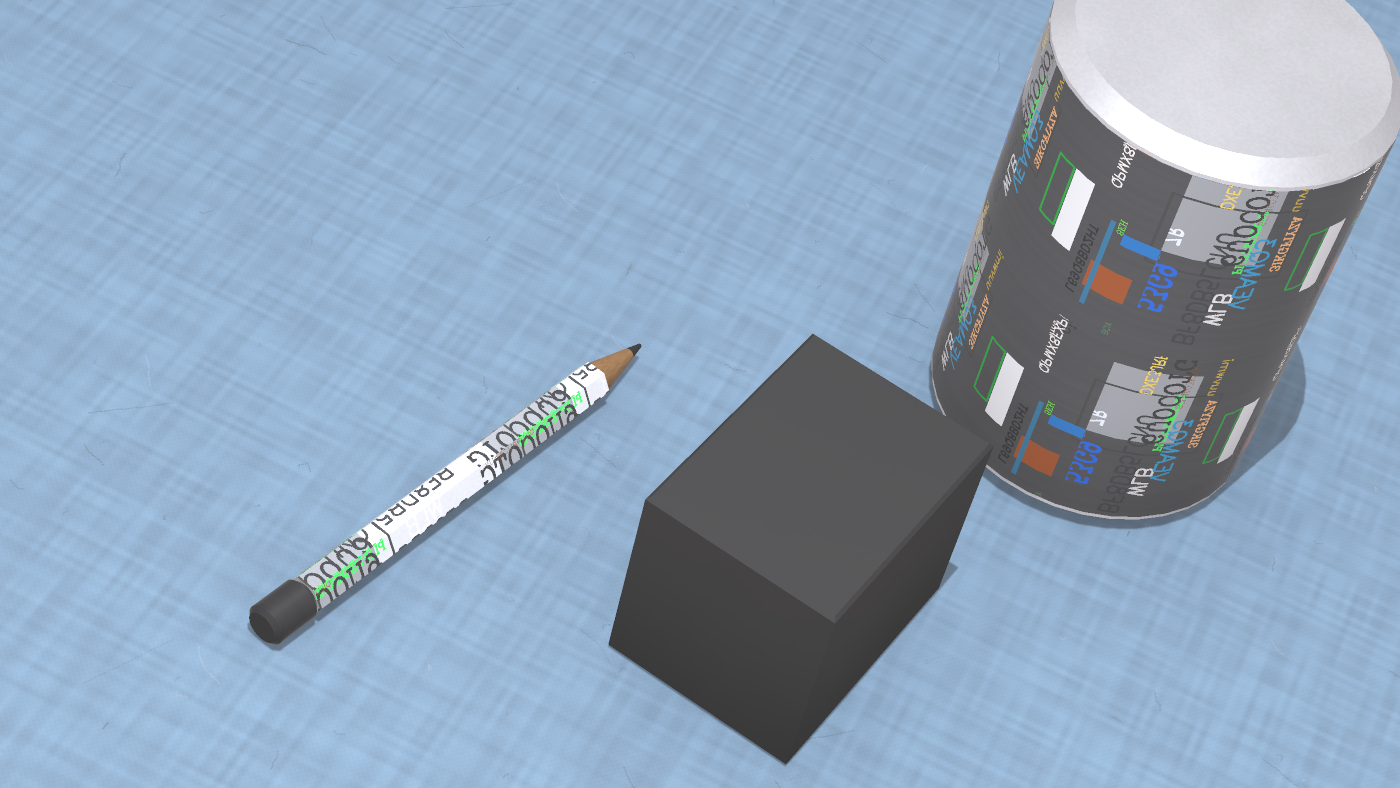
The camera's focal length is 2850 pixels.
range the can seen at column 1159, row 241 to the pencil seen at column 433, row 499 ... 16 centimetres
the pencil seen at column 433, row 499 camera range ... 59 centimetres
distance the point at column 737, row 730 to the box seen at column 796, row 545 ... 5 centimetres
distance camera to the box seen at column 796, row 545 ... 55 centimetres
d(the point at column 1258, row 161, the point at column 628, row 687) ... 16 centimetres
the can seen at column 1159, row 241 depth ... 57 centimetres
